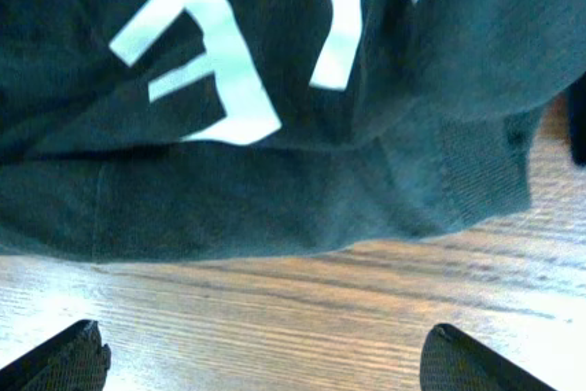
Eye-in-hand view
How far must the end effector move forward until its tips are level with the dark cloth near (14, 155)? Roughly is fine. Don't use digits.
one hundred one millimetres
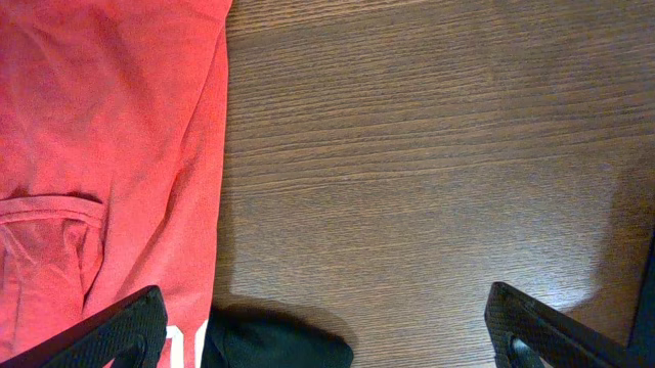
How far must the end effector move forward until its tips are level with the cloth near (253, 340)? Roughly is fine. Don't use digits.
eighty-four millimetres
